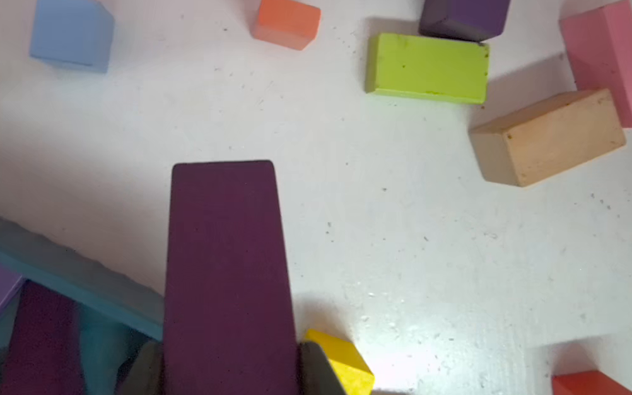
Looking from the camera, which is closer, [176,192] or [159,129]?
[176,192]

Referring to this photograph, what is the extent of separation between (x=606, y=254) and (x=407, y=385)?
13.3 centimetres

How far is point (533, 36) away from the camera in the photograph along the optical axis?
0.262 meters

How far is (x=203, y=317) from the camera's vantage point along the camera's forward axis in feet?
0.316

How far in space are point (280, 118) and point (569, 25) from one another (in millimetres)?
168

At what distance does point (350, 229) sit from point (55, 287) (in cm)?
15.2

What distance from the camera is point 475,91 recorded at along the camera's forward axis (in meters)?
0.241

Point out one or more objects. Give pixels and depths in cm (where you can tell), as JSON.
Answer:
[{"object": "storage bin", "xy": [9, 231]}, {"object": "long purple brick", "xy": [227, 283], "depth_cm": 10.0}]

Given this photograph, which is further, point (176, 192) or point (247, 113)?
point (247, 113)

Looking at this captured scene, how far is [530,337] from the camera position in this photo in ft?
0.928

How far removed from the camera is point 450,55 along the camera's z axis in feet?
0.770

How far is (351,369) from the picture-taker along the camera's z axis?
226 millimetres

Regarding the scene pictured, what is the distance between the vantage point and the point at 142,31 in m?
0.206

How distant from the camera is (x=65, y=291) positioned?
6.09 inches

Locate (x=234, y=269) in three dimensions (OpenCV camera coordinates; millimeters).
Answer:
(-20, 15, 102)

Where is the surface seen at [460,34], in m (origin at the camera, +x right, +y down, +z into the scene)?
(0.073, -0.081, 0.234)

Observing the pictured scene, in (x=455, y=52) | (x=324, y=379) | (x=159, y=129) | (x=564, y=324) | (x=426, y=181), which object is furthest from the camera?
(x=564, y=324)

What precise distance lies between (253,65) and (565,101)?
0.533 ft
